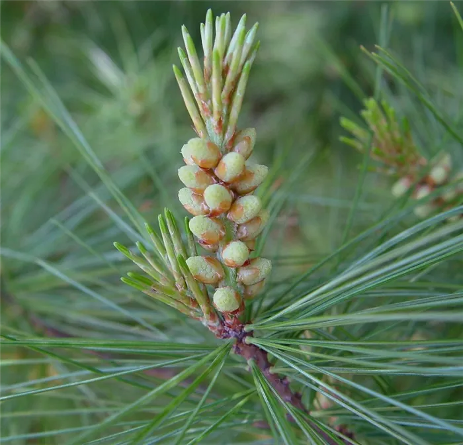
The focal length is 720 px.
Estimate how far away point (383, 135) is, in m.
0.178
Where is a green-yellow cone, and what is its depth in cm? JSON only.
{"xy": [201, 153], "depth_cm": 13.1}
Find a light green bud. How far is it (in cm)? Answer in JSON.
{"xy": [206, 269], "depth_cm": 13.6}
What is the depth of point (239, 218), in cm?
13.5
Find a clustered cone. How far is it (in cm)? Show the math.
Position in the image: (221, 167)
Edge pixels: (211, 13), (229, 320)
Apparent size = sqrt((229 - 211)^2 + (320 - 13)^2) = 308 px
Real size: about 5.8 cm
Depth = focal length * real size / apparent size = 720 * 5.8 / 308 = 13.6 cm
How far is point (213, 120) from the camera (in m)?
0.135
